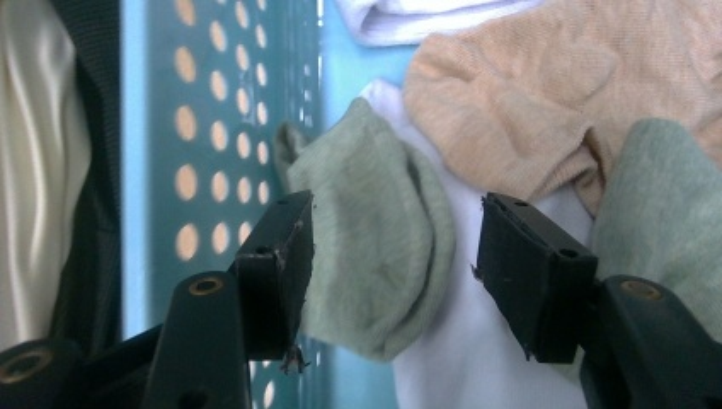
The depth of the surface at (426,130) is 132 millimeters.
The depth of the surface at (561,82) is 133 millimeters.
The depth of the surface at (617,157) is 111 millimeters.
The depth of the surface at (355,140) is 119 millimeters.
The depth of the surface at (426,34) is 143 millimeters.
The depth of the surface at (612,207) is 106 millimeters.
